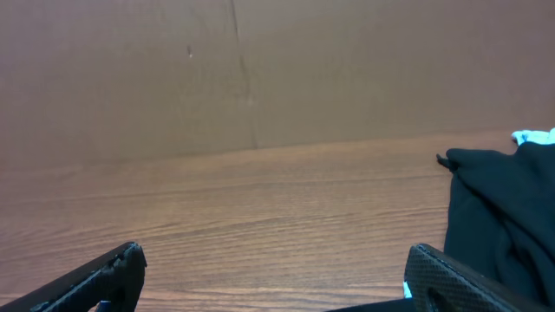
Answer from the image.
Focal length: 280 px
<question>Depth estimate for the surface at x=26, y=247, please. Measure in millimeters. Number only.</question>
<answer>424</answer>
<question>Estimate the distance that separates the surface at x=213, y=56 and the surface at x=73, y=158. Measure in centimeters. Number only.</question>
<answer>44.6</answer>
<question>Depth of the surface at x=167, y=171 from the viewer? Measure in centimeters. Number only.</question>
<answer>60.1</answer>
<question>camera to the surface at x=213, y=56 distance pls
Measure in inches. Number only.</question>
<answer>22.0</answer>
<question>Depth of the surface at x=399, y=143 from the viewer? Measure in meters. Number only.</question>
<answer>0.581</answer>
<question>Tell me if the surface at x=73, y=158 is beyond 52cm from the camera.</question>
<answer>Yes.</answer>
